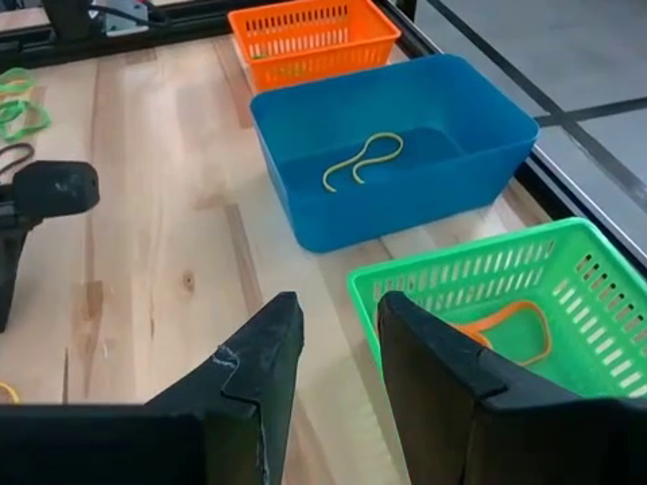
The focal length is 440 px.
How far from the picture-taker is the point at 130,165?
388 mm

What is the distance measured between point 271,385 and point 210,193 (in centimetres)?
31.9

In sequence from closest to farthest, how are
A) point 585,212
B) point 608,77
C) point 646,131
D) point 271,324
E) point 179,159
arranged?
1. point 271,324
2. point 585,212
3. point 179,159
4. point 646,131
5. point 608,77

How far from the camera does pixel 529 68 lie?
207.6 centimetres

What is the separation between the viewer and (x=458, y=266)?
0.853 feet

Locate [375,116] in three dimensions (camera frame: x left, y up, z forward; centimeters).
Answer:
(-4.6, 11.2, 39.1)

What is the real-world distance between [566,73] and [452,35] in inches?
23.48

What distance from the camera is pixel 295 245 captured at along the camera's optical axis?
32.8cm

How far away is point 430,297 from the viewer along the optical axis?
27.1cm

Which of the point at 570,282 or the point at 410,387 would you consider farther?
the point at 570,282

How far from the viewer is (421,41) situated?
1.617ft

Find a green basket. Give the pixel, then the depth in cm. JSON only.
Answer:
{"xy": [508, 317], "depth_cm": 28.4}

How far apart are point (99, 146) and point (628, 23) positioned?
2852mm

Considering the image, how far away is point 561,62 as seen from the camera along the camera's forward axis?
2.106m

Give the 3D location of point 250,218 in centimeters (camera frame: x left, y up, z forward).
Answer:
(5.8, 1.9, 34.6)

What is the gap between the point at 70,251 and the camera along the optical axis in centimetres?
32.6

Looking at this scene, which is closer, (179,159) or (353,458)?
(353,458)

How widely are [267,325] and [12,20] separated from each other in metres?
0.723
